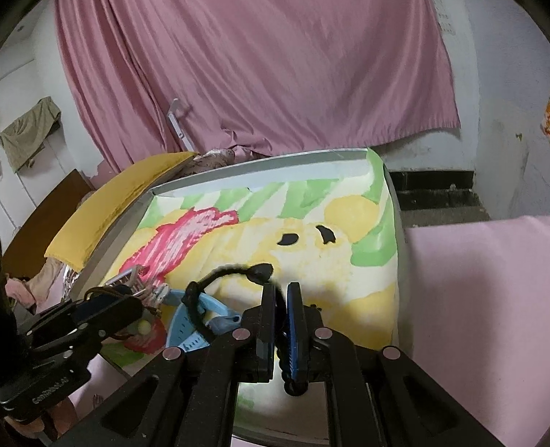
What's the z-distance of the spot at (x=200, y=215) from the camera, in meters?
The spot at (x=200, y=215) appears at a camera distance of 0.270 meters.
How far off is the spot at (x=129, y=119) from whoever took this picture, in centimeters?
In this image, the depth of the spot at (x=129, y=119) is roughly 121.8 centimeters.
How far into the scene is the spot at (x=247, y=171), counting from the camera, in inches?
The spot at (x=247, y=171) lies at roughly 11.0 inches from the camera.
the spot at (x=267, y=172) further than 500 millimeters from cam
no
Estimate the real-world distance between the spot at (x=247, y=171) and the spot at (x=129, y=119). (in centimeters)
Measured point to point, the spot at (x=247, y=171) and the spot at (x=129, y=119) are 154.0 centimeters apart.
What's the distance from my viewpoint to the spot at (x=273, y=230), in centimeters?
Looking through the camera, the spot at (x=273, y=230) is about 20.5 centimeters away.
